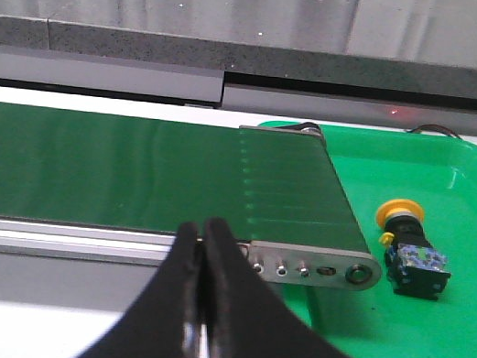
Quick one: the green conveyor belt or the green tray, which is farther out from the camera?
1: the green conveyor belt
2: the green tray
Answer: 2
Measure the button for me, longest side.
1: 0.083 meters
2: 0.163 meters
3: 0.623 meters
4: 0.318 meters
Answer: 1
So how far away from us is the button in this picture?
1: 0.757 meters
2: 0.353 meters
Answer: 2
how far is the green conveyor belt at pixel (x=120, y=166) from the green tray at pixel (x=449, y=198) in real life
1: 0.341 meters
2: 0.185 meters
Answer: 1
